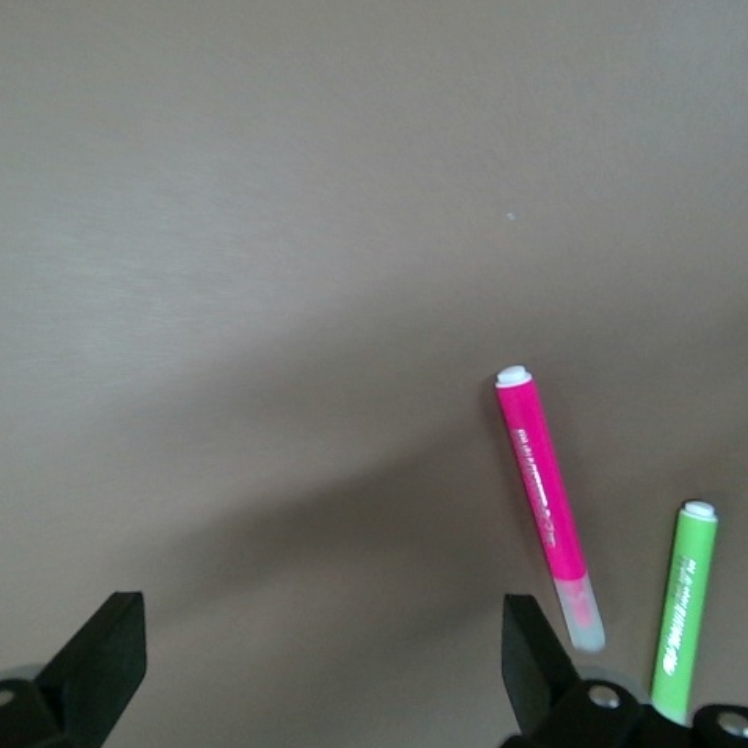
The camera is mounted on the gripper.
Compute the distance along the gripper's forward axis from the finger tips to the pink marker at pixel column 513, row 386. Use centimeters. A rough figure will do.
9 centimeters

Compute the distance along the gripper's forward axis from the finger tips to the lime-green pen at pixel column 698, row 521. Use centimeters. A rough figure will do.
11 centimeters

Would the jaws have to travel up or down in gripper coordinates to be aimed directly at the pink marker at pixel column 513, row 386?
up

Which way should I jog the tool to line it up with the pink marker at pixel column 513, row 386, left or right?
right

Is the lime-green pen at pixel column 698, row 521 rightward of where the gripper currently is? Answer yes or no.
yes

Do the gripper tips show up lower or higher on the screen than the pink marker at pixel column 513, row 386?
lower

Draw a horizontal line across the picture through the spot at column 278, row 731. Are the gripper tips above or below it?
above

